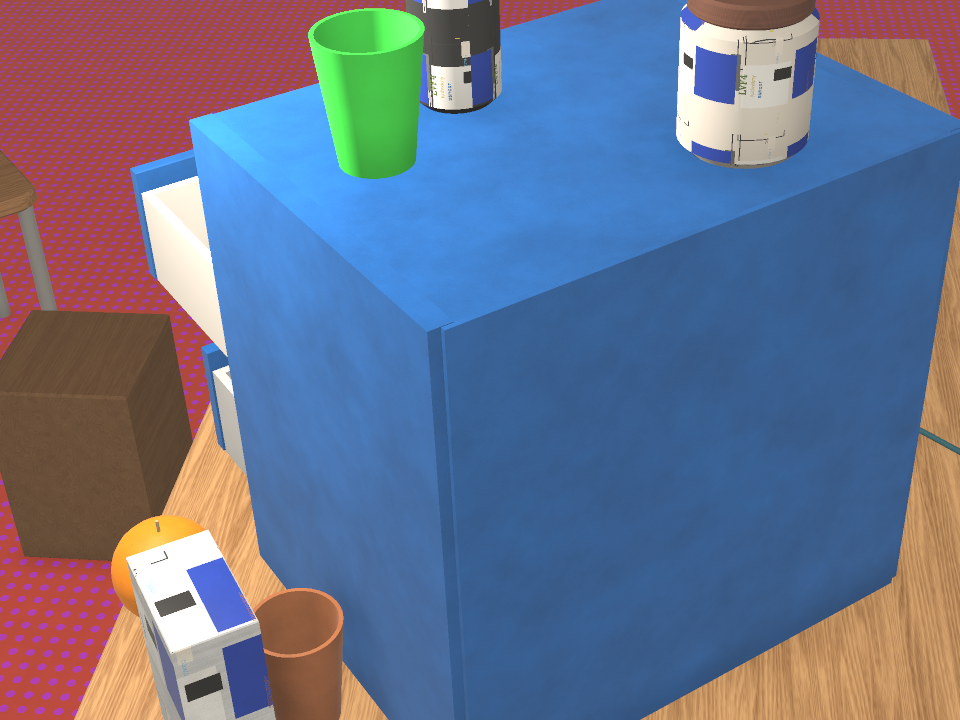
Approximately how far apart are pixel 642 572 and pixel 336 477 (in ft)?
0.69

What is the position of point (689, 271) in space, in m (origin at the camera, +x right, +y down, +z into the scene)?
(0.120, -0.051, 0.878)

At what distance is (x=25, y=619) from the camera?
2475 mm

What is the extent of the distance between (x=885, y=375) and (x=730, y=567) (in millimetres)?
168

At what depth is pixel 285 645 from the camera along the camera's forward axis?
108.2 centimetres

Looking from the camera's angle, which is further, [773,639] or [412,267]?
[773,639]

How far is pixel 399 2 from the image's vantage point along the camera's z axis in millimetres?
4550

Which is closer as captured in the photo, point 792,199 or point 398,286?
point 398,286

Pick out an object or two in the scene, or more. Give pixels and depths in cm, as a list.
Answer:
- cup [308, 672]: 102.6 cm

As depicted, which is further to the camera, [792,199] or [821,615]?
[821,615]

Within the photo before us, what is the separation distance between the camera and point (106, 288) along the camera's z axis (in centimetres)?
329.5

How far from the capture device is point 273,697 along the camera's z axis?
105.3cm

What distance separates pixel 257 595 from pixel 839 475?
45.6cm

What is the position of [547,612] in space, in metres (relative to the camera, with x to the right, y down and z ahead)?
(0.042, 0.159, 0.958)

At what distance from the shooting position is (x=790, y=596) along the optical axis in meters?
1.11

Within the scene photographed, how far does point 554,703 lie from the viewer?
100.9cm

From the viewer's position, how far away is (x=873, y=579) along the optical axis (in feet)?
3.81

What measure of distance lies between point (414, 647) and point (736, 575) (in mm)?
234
